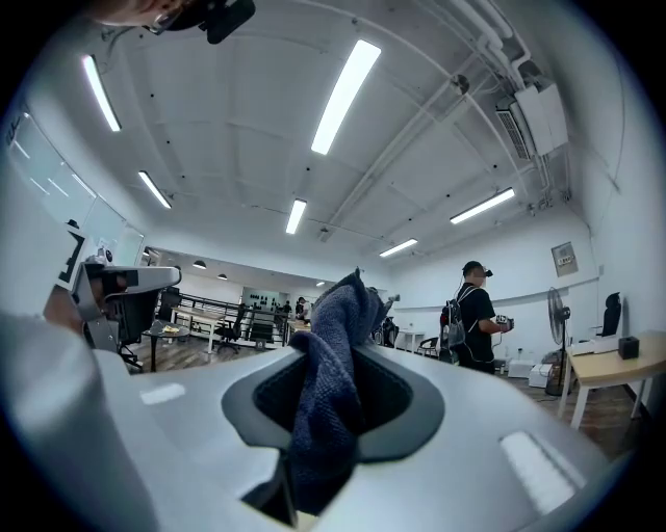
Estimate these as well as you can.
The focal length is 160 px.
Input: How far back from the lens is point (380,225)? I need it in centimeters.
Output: approx. 386.5 cm
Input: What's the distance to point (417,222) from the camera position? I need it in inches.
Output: approx. 136.7 in
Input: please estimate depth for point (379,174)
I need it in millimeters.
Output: approx. 2404 mm
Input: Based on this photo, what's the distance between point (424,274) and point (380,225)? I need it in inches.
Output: approx. 79.4 in
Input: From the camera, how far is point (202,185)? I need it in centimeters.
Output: approx. 289.7 cm
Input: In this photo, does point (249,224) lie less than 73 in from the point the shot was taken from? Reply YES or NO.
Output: NO
